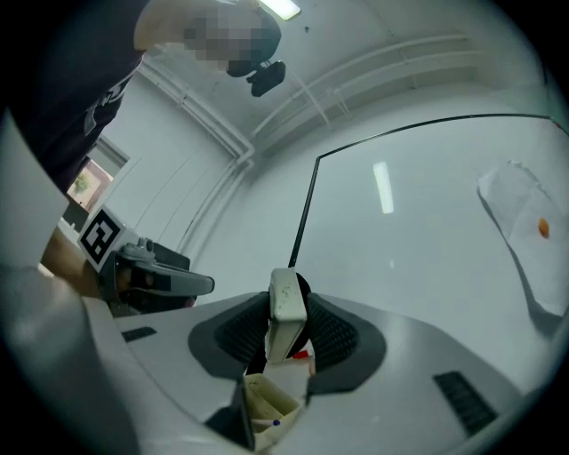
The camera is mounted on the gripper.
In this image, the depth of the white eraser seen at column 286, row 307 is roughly 0.087 meters.
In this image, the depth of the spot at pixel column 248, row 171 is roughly 2.226 meters.
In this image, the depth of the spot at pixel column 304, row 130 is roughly 1.968 meters.
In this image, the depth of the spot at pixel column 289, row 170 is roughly 1.541 meters.
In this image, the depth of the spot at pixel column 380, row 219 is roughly 0.243 meters.
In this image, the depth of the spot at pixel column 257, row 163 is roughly 2.393 meters.
